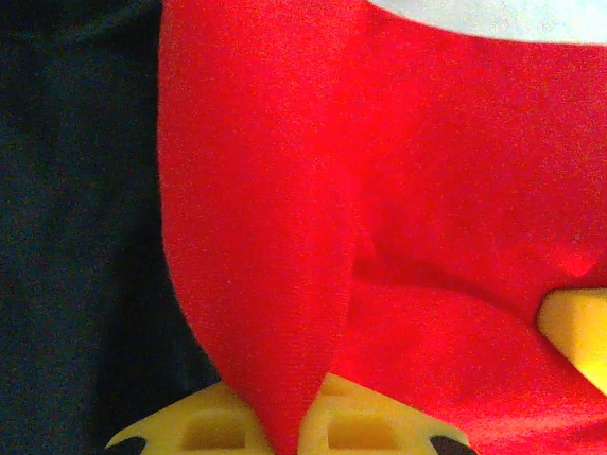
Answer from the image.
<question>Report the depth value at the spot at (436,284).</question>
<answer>Approximately 14.2 cm.</answer>
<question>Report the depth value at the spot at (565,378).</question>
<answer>Approximately 14.3 cm.</answer>
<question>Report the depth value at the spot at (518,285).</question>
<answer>Approximately 14.8 cm.</answer>
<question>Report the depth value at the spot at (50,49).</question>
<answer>Approximately 19.7 cm.</answer>
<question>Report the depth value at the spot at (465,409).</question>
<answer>Approximately 13.0 cm.</answer>
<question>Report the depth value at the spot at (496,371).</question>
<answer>Approximately 13.6 cm.</answer>
